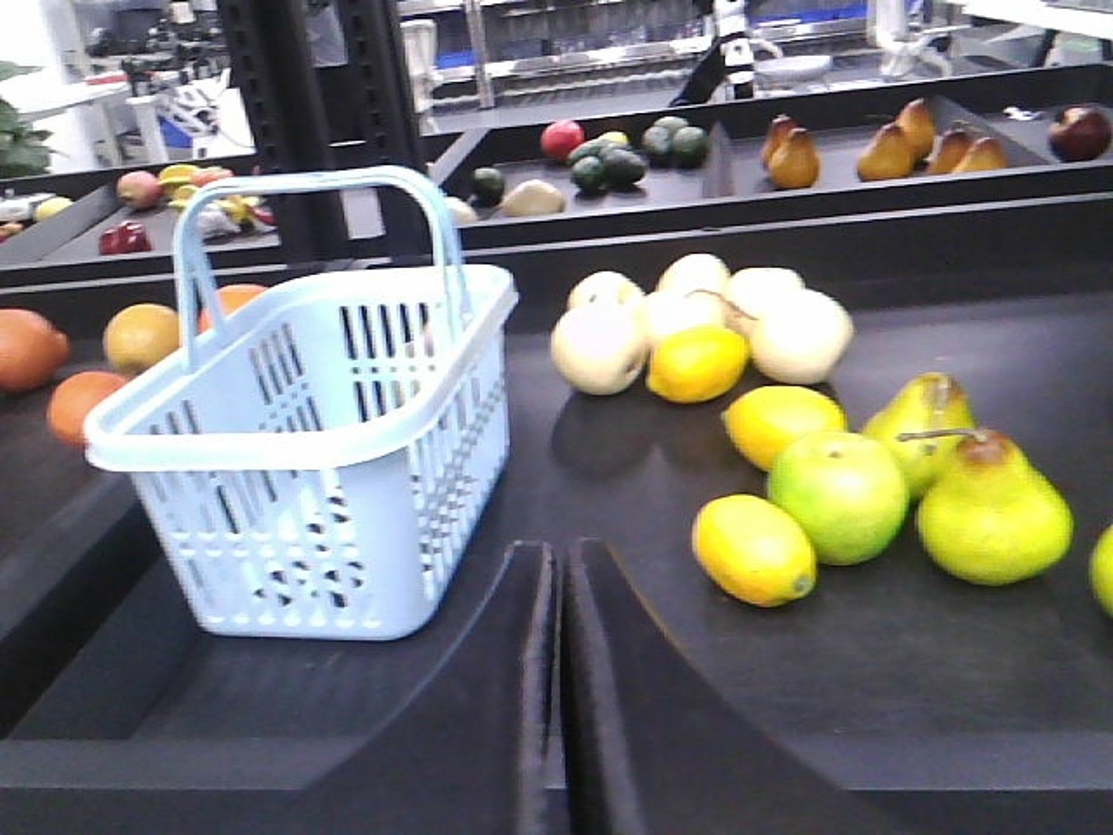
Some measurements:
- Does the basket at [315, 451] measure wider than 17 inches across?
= no
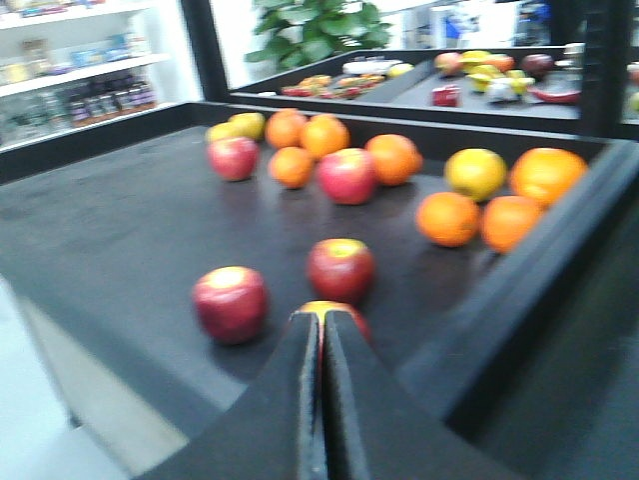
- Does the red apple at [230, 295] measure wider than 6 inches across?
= no
